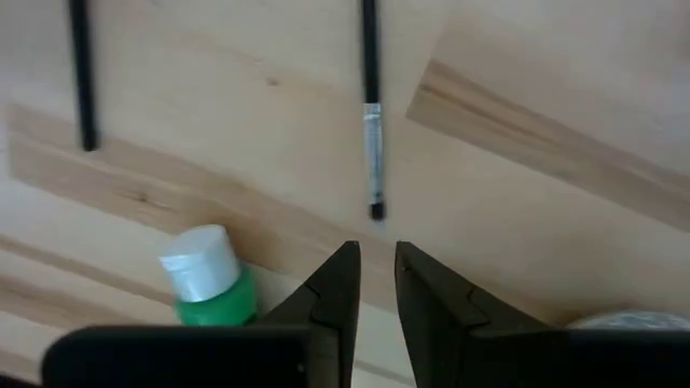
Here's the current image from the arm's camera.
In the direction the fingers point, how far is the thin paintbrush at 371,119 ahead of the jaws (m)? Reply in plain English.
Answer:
About 0.043 m.
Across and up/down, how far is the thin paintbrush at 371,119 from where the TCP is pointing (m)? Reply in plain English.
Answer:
Correction is 0.000 m left and 0.036 m up.
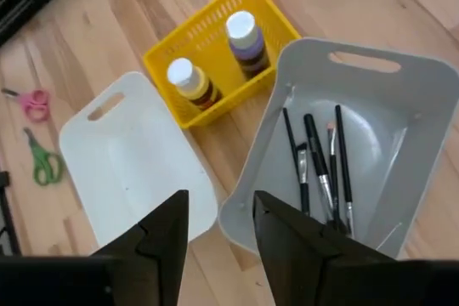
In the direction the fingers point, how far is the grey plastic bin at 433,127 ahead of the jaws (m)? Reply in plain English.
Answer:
About 0.121 m.
